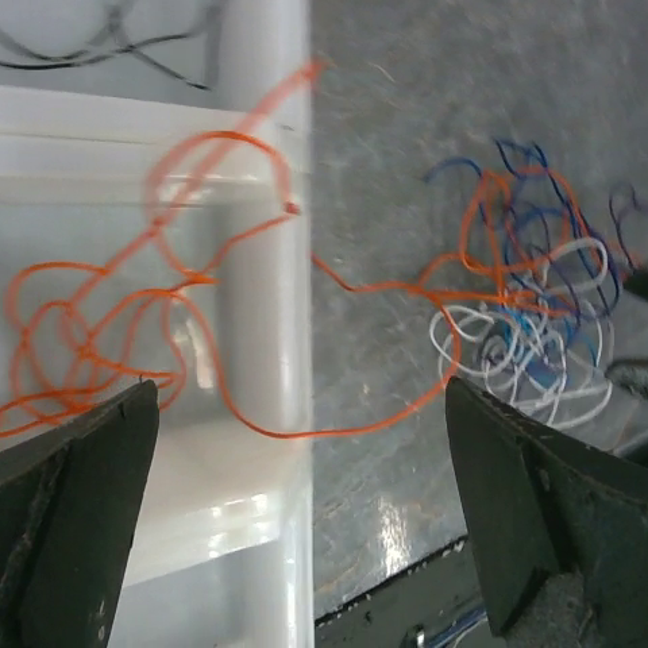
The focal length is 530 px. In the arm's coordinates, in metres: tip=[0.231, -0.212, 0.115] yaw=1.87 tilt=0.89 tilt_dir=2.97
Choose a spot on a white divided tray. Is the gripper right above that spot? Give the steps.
White divided tray: pixel (43, 151)
Going straight down, the gripper lands at: (191, 349)
Error right in the picture ≈ -0.061 m
Error up in the picture ≈ 0.065 m
Picture right, in the arm's axes = (cos(yaw), sin(yaw)) = (cos(1.87), sin(1.87)) = (-0.295, 0.956)
Picture up, in the arm's axes = (-sin(yaw), cos(yaw)) = (-0.956, -0.295)
Move = error right · picture right + error up · picture up = -0.061 · (-0.295, 0.956) + 0.065 · (-0.956, -0.295) = (-0.044, -0.077) m
Target = tip + move = (0.231, -0.212) + (-0.044, -0.077) = (0.187, -0.289) m
Distance to move = √((-0.044)² + (-0.077)²) = 0.089 m
Lined up (within 0.02 m)? 0.089 ≥ 0.02, so no
